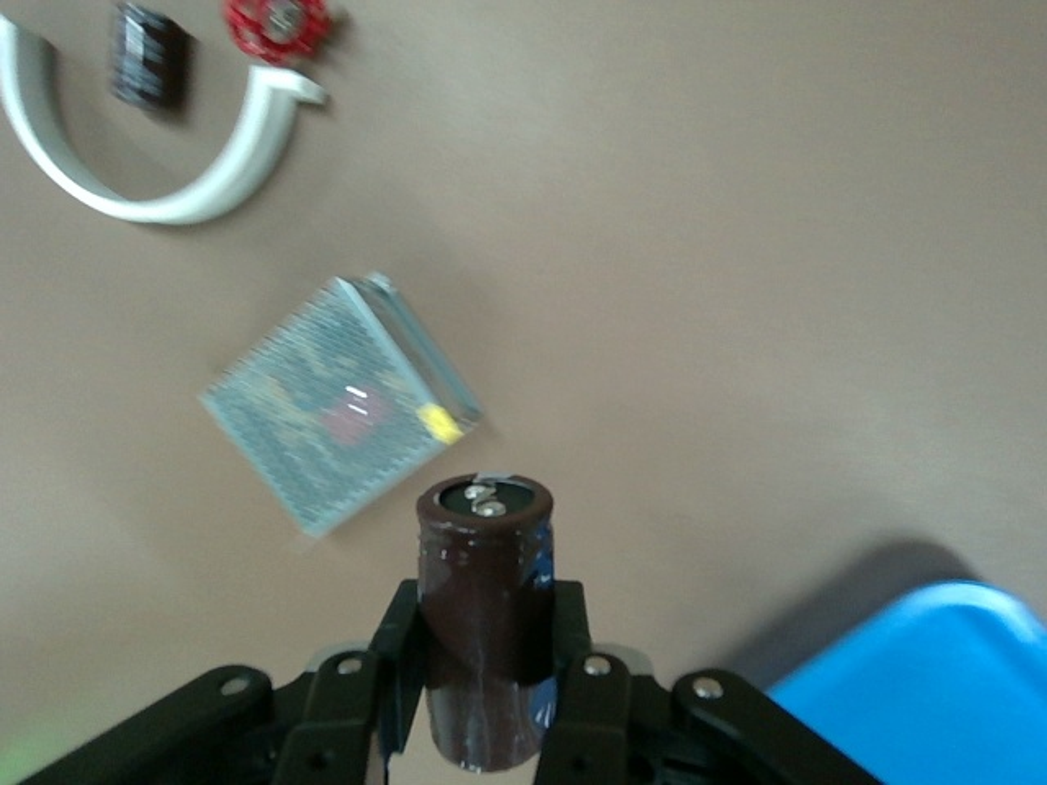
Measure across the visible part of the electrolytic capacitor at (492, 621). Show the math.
True size ≈ 2.8 cm
Opposite edges: (428, 623), (552, 621)
Size in the image = √((552 − 428)² + (623 − 621)²) = 124 px
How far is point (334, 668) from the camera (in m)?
0.117
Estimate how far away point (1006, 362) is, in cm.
31.4
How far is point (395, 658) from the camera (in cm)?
12.4
